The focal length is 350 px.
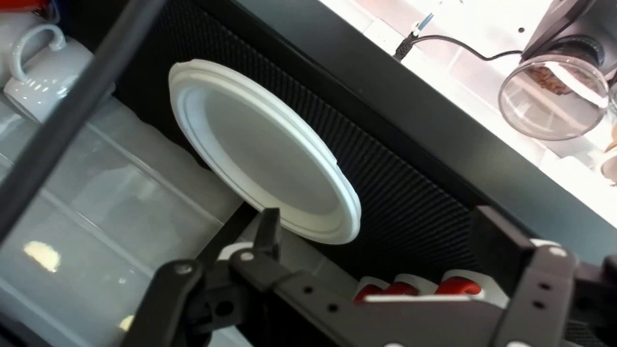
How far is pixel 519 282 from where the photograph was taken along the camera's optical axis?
9.3 centimetres

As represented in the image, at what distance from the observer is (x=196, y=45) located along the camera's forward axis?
0.932 feet

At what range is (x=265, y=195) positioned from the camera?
1.364ft

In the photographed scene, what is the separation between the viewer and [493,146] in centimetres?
23.4

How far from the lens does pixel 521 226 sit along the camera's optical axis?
221mm

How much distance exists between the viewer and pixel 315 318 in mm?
81

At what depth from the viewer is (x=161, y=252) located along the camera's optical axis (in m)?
0.473

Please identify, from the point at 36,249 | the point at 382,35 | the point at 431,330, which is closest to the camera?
the point at 431,330

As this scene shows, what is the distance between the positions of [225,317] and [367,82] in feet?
0.545

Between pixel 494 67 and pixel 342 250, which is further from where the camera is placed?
pixel 494 67

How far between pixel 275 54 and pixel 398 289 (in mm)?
264

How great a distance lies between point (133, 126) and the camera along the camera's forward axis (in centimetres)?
51.3

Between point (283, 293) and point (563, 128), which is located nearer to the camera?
point (283, 293)

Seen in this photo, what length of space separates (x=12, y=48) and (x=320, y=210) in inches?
15.39

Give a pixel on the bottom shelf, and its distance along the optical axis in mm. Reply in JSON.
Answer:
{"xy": [409, 103], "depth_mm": 229}

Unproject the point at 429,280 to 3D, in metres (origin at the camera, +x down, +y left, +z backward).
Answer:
(0.107, -0.120, -0.359)

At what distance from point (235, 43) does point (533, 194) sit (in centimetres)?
22.5

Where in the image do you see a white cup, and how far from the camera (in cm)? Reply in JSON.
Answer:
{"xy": [53, 73], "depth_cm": 43.1}

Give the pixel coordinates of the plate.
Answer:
[269,149]

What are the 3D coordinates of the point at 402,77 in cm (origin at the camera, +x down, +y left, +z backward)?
(-6.5, -6.0, -23.4)
